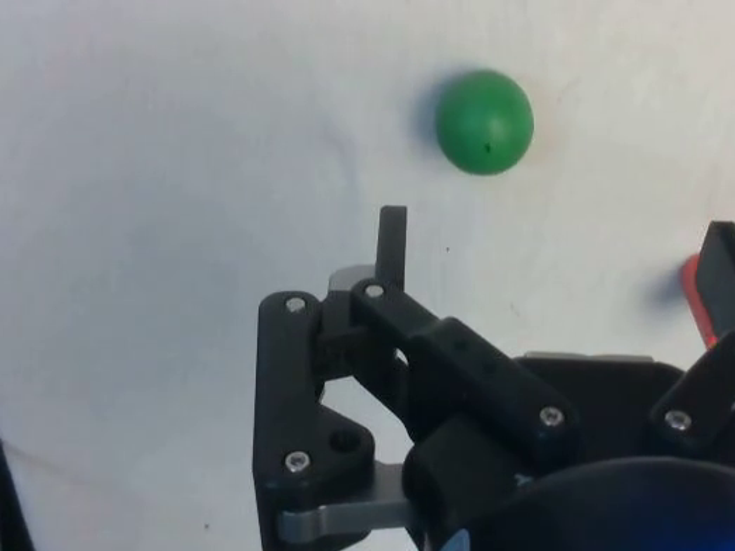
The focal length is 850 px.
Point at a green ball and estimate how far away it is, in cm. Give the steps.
Location: (485, 122)
Edges: (484, 69), (484, 174)
Apparent size = 174 - 69 = 105 px
Physical size ≈ 4.4 cm
Distance = focal length × physical size / apparent size = 850 × 4.4 / 105 = 35.6 cm
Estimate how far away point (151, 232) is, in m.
0.439
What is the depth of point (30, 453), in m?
0.547
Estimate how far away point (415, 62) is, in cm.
38.2
